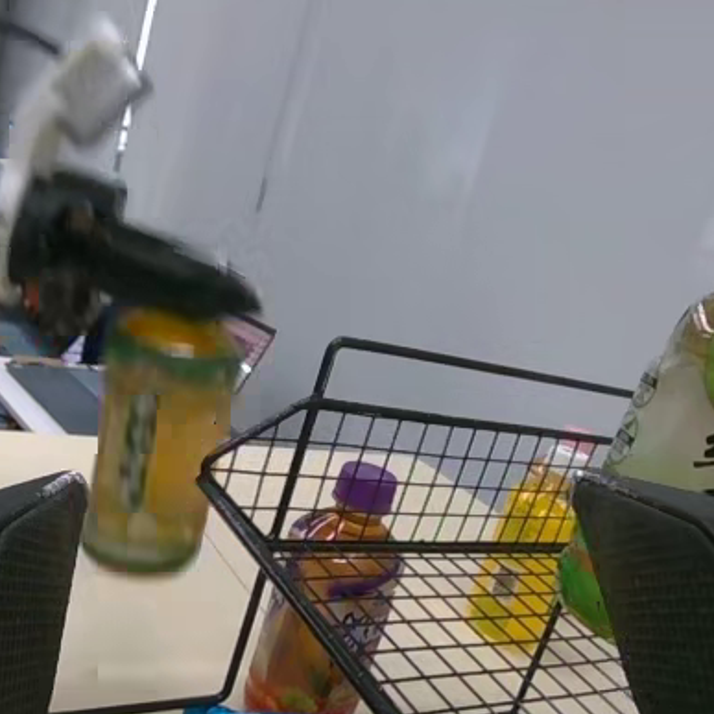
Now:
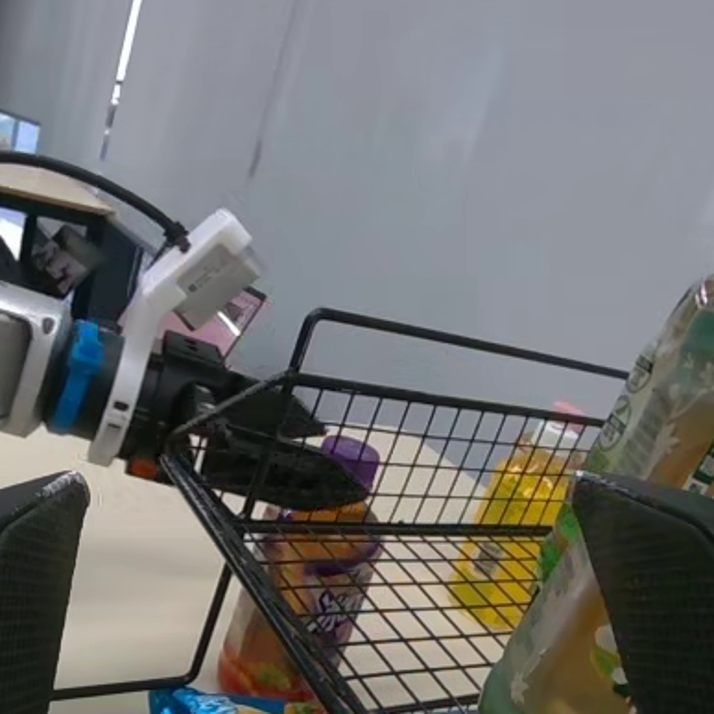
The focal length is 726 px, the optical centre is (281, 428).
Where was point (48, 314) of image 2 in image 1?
moved
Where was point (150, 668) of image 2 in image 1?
[181, 688]
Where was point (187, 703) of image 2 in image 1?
out of view
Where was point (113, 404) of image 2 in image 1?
moved
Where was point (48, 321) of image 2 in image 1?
moved
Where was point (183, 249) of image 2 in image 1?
moved
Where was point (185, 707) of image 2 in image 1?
out of view
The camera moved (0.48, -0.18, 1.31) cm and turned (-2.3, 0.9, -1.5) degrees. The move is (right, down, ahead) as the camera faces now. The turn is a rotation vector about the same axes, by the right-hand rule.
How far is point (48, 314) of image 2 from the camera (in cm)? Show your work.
Same point in image 1: it moved, so can't triangulate
Depth by eye ≈ 29.8 cm
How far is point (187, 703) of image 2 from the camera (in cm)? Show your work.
Same point in image 1: out of view, so can't triangulate
Depth by eye ≈ 26.2 cm
